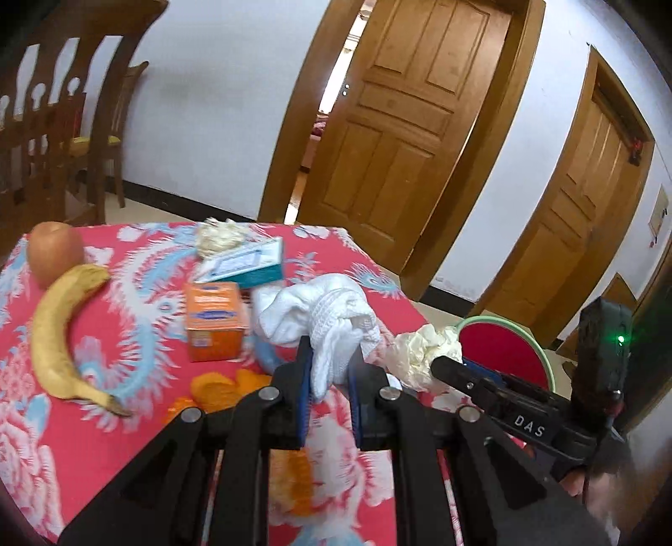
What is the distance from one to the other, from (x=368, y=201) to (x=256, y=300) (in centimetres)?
137.5

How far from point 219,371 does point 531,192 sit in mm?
1472

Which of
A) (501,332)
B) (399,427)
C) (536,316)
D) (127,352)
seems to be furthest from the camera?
(536,316)

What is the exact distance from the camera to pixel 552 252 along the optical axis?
4.352 feet

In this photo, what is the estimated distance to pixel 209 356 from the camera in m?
0.18

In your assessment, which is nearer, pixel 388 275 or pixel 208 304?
pixel 208 304

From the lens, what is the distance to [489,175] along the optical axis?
38.92 inches

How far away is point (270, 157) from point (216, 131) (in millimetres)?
334

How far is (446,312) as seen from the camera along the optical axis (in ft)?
4.73

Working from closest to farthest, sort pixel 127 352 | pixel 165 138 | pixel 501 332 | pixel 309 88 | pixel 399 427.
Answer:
pixel 399 427, pixel 127 352, pixel 501 332, pixel 309 88, pixel 165 138

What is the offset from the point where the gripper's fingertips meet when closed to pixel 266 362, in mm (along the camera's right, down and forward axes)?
(-52, 32, 60)

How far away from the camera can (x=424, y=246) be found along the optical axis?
4.436ft

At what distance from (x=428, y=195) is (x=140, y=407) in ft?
4.83

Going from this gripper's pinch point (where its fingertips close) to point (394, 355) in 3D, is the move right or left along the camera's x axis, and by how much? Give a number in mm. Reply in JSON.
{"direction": "right", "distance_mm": 53}

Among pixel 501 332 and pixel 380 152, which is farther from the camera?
pixel 380 152

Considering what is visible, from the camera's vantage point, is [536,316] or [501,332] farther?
[536,316]

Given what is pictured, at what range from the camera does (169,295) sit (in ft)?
0.71

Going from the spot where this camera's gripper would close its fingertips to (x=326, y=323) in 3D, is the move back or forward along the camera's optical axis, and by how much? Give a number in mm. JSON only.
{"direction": "back", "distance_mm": 22}

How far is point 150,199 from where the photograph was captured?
4.200 ft

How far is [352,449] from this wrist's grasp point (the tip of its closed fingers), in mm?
100

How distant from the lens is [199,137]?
1071 mm

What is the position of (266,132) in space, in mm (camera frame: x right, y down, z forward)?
(-311, -677, 1044)

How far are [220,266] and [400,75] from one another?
1.48m

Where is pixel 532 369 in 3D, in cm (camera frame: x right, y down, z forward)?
(38.9, 17.8, 36.5)

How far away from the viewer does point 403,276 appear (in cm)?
152.1

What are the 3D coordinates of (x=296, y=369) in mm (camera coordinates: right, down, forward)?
(-13, 34, 90)

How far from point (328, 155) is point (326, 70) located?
591mm
